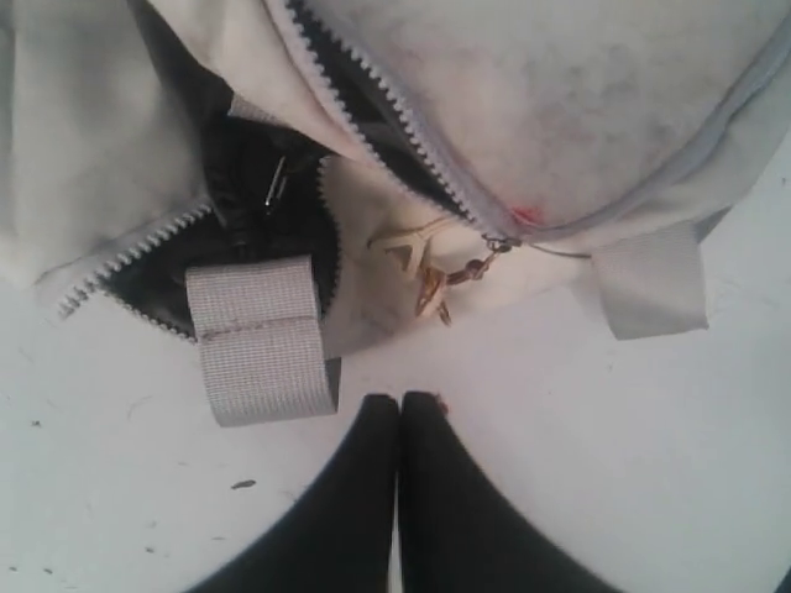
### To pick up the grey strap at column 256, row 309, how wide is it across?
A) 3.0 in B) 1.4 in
B) 1.4 in

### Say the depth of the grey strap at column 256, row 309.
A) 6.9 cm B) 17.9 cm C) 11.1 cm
B) 17.9 cm

